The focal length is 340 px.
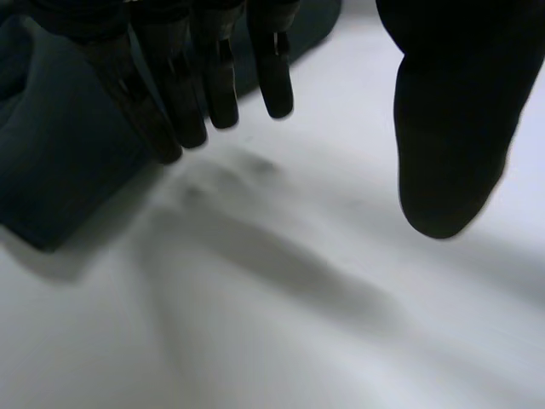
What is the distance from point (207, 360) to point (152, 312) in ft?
0.34

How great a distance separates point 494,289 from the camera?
1.325 feet

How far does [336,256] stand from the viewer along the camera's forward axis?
0.46 meters

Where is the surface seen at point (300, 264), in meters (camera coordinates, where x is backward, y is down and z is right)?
(-0.460, 0.079, 0.037)

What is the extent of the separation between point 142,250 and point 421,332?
1.321 feet

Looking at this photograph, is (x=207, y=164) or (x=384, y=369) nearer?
(x=384, y=369)

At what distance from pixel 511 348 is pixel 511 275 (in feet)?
0.29

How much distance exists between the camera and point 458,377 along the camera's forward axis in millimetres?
362

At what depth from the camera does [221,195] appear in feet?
1.77

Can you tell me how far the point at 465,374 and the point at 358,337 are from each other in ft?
0.38

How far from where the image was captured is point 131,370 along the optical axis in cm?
42.1

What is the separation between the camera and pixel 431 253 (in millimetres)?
439

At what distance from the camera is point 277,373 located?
39.3cm

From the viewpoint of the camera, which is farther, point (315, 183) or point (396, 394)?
point (315, 183)

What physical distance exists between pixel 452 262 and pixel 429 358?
4.97 inches

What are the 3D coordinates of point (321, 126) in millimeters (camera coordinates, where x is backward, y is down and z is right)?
(-584, -141, 84)

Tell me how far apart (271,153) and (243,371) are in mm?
337

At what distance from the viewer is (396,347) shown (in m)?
0.39

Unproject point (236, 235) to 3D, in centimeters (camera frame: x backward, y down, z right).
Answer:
(-50.0, 4.2, -5.5)

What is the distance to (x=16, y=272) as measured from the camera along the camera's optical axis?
523mm
